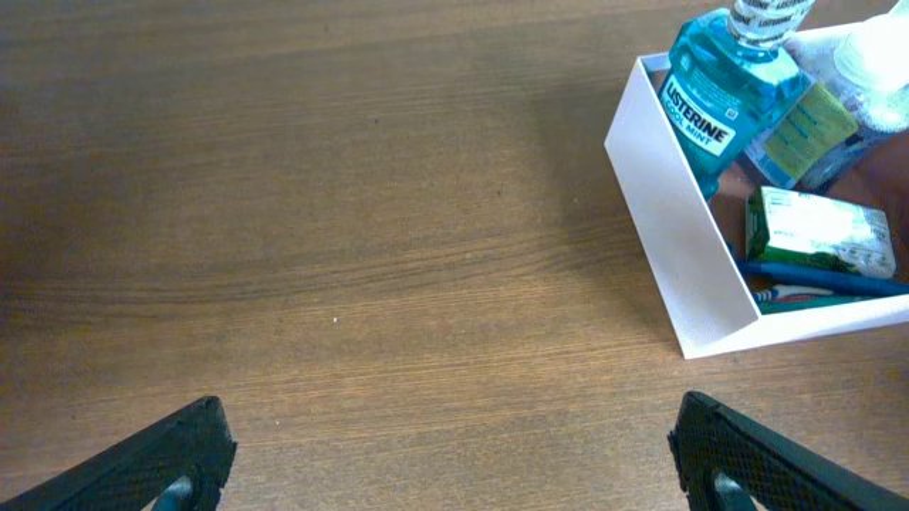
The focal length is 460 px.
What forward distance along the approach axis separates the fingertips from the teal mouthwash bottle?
Roughly 202 mm.
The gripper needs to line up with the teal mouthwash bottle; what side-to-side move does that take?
From here, 158 mm right.
